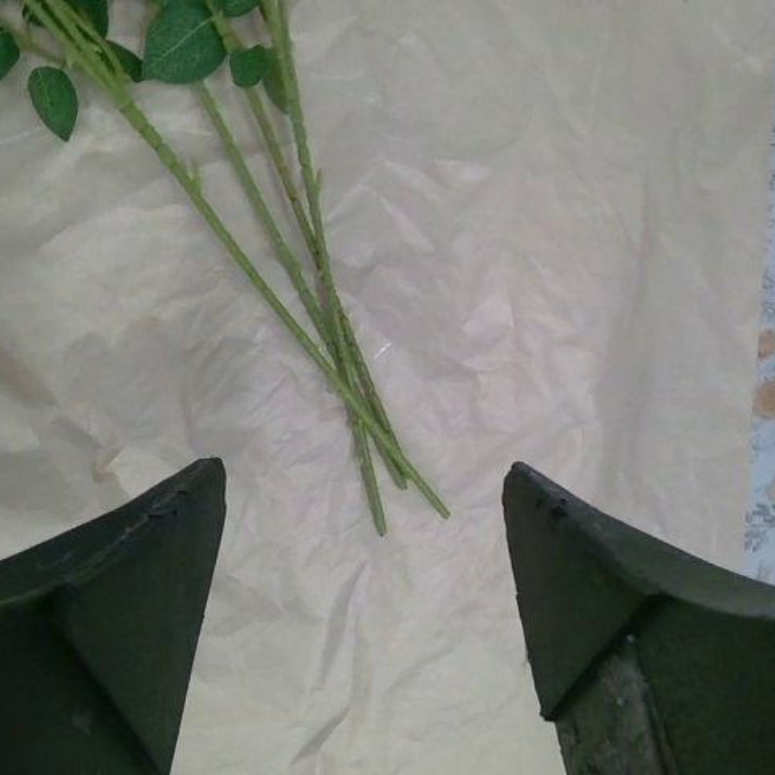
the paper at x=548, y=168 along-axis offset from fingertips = 25cm
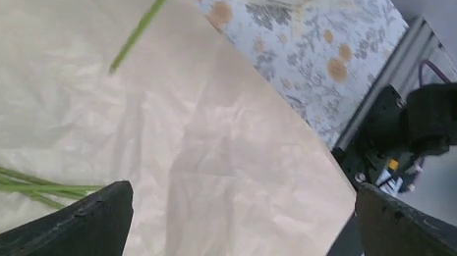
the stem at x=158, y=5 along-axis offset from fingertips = 32cm
